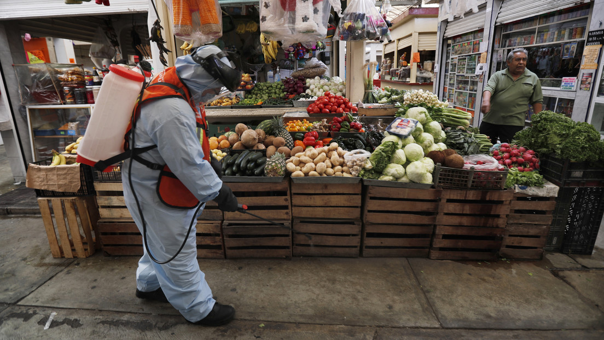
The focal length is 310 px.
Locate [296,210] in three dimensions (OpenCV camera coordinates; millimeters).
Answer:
(-68, 483, 3650)

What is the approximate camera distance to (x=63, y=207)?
3.75 m

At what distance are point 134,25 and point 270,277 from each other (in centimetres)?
903

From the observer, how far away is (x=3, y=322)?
112 inches

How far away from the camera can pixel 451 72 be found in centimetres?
1093

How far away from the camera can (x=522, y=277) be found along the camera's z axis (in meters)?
3.32

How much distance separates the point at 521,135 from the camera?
13.3 ft

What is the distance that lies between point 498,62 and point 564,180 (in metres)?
5.83

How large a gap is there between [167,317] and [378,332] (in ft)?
6.30

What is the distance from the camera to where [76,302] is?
3066mm

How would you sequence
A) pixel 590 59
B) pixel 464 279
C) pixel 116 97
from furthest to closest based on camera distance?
pixel 590 59 > pixel 464 279 > pixel 116 97

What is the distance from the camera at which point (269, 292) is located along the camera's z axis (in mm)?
3178

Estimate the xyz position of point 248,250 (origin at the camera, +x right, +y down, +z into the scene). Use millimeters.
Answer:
(-642, 971, 3703)

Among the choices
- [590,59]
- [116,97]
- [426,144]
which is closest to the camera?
[116,97]

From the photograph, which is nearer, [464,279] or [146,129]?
[146,129]

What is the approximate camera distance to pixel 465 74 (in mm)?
9719

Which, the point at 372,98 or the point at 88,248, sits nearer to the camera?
the point at 88,248

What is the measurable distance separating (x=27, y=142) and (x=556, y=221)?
9261mm

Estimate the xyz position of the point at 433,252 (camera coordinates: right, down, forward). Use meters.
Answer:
(1.55, 0.97, 3.63)

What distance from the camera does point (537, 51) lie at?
669 centimetres

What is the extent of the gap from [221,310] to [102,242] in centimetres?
207

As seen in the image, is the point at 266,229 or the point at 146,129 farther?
the point at 266,229

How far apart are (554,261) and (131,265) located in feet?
16.4
